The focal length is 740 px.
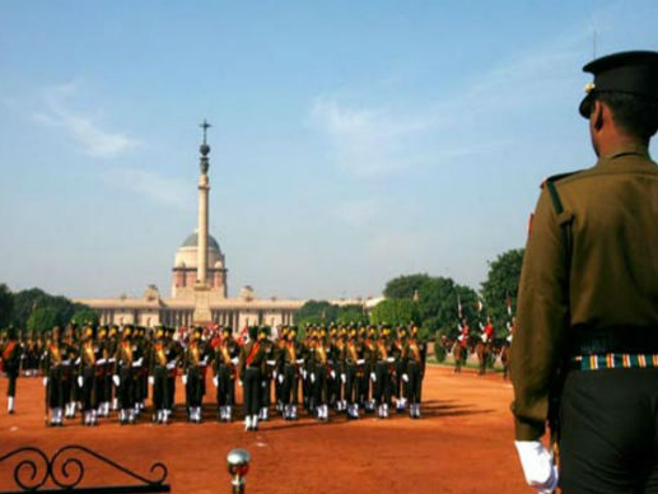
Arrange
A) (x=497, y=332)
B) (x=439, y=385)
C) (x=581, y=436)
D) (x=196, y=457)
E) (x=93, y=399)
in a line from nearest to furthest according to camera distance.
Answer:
(x=581, y=436) → (x=196, y=457) → (x=93, y=399) → (x=439, y=385) → (x=497, y=332)

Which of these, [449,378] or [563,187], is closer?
[563,187]

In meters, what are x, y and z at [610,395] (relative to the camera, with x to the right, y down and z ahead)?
(1.03, 0.54, 2.72)

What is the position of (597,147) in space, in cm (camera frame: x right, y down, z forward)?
(115, -43, 316)

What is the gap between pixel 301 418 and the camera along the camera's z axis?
64.2 feet

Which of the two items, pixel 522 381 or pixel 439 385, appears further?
pixel 439 385

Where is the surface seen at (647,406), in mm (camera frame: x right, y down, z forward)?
(1158, 582, 2701)

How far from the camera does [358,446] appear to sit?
47.1 feet

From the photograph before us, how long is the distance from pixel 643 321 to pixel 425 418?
17011mm

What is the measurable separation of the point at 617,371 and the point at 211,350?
1863 cm

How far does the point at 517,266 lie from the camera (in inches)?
2283

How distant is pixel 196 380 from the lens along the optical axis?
18788 millimetres

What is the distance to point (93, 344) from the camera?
18865mm

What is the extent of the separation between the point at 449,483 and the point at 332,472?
6.15 feet

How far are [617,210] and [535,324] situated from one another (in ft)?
1.80

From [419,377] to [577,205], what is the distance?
55.1ft

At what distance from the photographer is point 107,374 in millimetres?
18956

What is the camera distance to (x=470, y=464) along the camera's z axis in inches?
488

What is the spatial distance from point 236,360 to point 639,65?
16.7 m

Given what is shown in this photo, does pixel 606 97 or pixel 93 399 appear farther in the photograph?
pixel 93 399

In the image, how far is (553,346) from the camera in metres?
2.82

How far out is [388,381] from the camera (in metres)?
19.5

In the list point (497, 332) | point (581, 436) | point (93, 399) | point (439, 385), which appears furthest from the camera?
point (497, 332)
